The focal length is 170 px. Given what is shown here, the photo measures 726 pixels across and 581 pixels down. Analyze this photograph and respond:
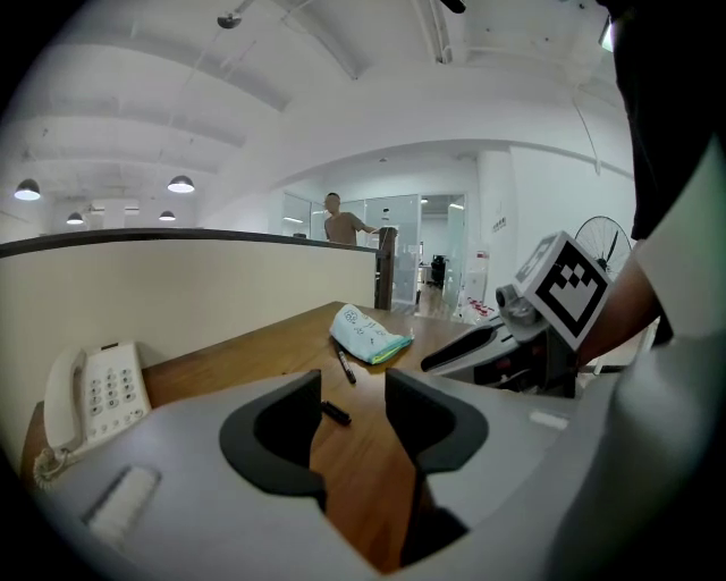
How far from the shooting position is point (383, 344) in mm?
360

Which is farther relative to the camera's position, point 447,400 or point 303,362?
point 303,362

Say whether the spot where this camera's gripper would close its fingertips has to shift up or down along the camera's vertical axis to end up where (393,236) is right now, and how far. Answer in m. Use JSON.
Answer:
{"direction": "up", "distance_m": 0.591}

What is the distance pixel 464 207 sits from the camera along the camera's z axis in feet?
9.377

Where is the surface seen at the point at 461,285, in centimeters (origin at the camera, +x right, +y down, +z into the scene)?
(198.4, -4.0, 305.0)

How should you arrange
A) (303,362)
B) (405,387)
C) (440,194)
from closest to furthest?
(405,387) → (303,362) → (440,194)

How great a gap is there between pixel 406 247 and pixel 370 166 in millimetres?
2080

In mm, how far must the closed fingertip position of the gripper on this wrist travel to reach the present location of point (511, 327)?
131

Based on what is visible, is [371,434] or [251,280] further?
[251,280]

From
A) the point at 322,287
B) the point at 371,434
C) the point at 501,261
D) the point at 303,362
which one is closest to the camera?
the point at 371,434

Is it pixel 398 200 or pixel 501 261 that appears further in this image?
pixel 398 200

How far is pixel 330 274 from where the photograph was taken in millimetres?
754

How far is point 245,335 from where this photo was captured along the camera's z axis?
1.326 ft

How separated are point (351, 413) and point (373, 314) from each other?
1.410 feet

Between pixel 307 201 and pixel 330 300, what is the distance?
402.3 cm

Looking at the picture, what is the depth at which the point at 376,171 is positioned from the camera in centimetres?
342.4

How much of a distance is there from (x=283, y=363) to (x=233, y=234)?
0.341 m

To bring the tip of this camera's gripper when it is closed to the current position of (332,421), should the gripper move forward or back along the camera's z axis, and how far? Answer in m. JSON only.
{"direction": "forward", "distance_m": 0.085}

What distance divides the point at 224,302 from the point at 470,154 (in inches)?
168.44

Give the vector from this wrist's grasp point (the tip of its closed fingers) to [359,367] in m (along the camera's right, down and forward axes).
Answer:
(-0.009, 0.105, 0.210)

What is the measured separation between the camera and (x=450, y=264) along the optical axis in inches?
141.57

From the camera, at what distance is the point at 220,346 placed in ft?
1.094

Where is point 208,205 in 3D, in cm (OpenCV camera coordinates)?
(-416.6, -225.0, 352.3)

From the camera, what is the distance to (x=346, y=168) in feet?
12.069

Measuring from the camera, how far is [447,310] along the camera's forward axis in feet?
10.613

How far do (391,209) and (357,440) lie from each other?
3.954 m

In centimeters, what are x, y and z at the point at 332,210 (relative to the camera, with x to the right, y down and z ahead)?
(-30.3, -88.1, 184.4)
